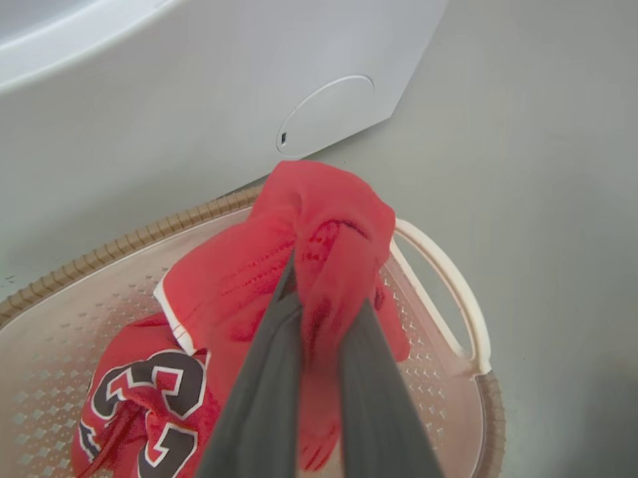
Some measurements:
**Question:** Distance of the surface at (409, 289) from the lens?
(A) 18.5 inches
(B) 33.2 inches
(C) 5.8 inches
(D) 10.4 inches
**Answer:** D

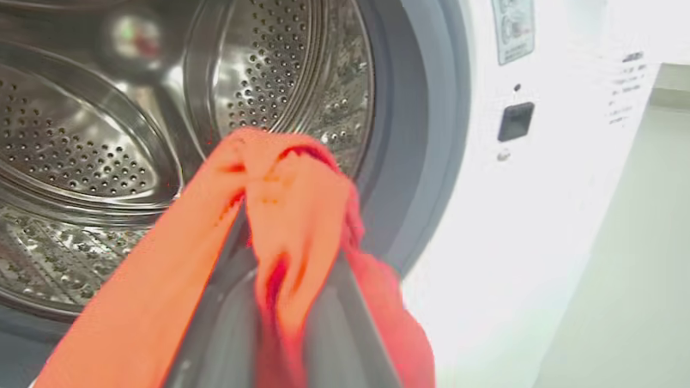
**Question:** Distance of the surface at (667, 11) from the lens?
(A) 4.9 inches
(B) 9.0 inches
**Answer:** B

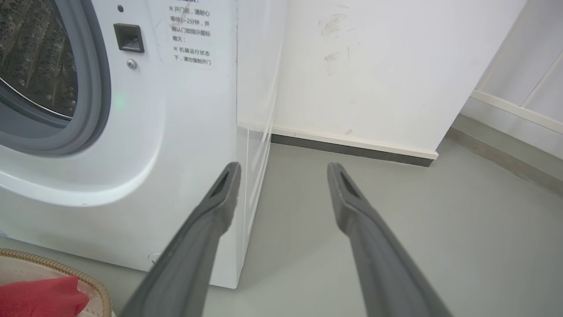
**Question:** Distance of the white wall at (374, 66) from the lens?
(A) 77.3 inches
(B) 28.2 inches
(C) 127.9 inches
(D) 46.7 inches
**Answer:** B

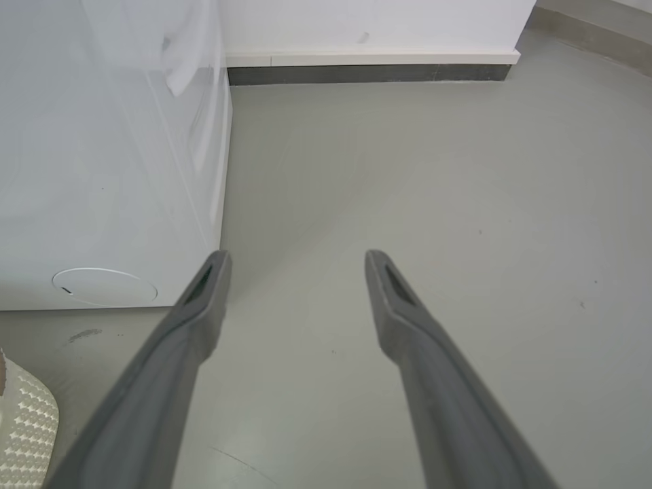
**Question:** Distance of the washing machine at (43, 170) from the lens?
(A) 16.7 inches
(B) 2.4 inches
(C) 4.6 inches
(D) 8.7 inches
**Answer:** D

